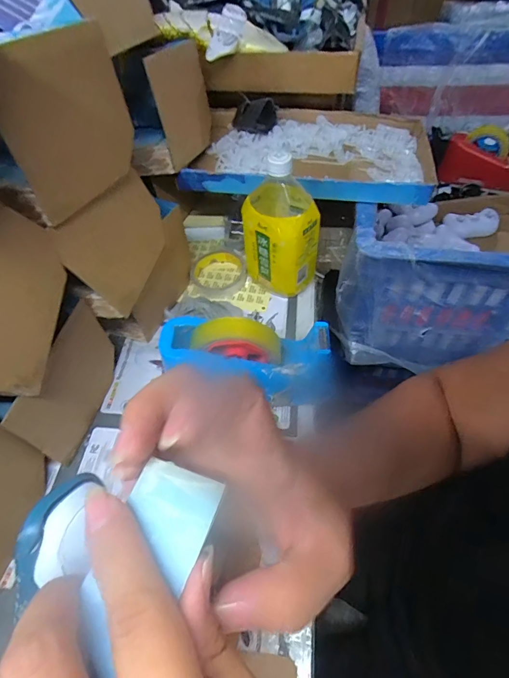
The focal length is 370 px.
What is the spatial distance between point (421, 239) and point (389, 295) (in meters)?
0.332

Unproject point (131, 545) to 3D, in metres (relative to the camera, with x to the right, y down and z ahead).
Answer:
(-0.041, 0.070, 0.124)

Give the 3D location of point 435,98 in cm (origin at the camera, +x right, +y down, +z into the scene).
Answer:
(50.3, -66.9, 102.1)

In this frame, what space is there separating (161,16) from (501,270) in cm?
61.5

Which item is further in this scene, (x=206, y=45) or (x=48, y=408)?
(x=206, y=45)

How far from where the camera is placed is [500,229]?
85.3 centimetres

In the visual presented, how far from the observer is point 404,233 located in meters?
0.812

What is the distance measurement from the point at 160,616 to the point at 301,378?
1.042 ft

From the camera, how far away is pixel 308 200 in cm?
49.6

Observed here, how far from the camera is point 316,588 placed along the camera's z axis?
0.141 m

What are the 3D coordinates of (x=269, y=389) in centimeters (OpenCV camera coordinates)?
(1.8, 6.0, 43.6)

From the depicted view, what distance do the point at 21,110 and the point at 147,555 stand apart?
0.357 metres

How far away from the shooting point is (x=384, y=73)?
0.988 m

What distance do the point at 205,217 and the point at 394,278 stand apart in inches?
13.62

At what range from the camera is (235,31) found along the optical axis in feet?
1.837

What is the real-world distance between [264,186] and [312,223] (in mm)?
91

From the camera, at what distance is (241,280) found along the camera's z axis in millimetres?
582

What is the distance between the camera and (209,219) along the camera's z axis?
0.655 m

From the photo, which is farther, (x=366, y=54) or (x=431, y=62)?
(x=431, y=62)

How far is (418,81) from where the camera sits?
0.998m

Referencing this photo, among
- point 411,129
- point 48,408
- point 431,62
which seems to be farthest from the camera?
point 431,62

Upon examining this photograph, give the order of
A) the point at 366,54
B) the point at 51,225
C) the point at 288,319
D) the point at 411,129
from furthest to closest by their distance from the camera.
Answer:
the point at 366,54, the point at 411,129, the point at 288,319, the point at 51,225
